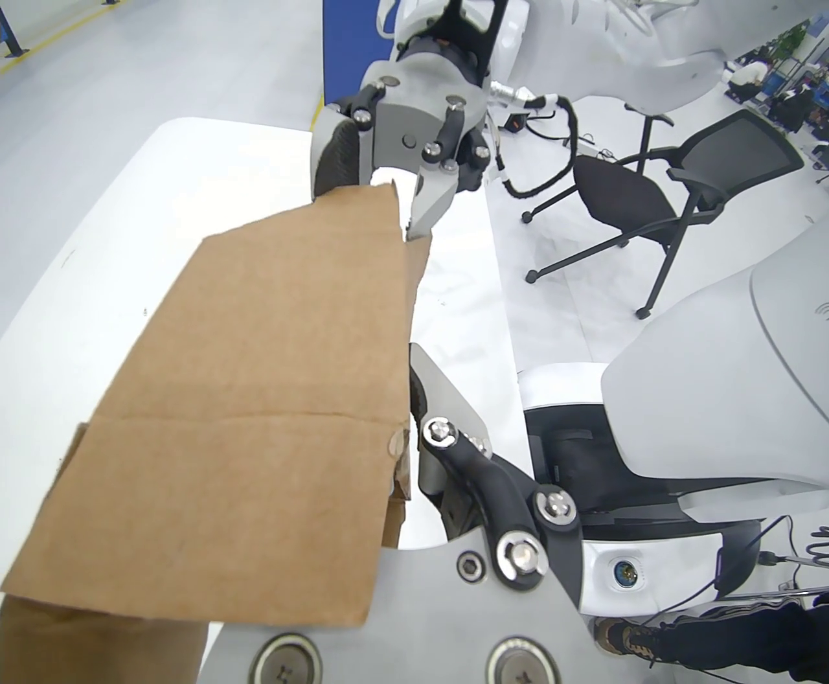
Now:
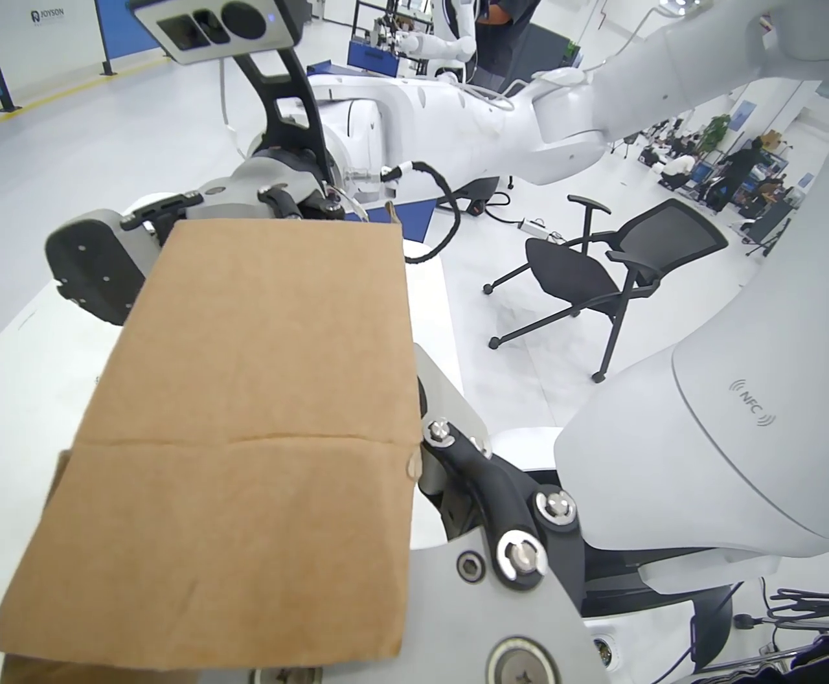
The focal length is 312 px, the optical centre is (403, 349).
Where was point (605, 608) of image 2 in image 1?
[631, 534]
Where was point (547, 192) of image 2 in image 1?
[604, 102]
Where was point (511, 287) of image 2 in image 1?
[553, 214]
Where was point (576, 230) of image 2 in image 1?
[631, 146]
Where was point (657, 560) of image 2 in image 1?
[702, 490]
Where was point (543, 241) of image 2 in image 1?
[594, 159]
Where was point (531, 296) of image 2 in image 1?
[574, 224]
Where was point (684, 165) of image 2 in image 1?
[755, 74]
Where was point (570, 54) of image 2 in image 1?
out of view
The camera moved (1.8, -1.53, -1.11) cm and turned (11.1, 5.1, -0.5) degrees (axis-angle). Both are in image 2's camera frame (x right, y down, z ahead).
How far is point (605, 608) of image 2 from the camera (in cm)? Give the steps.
Same point in image 1: (631, 534)
Lens distortion: too large to triangulate
Depth ~ 58.3 cm
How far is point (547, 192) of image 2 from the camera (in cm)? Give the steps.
Same point in image 1: (604, 102)
Lens distortion: too large to triangulate
Depth ~ 322.3 cm
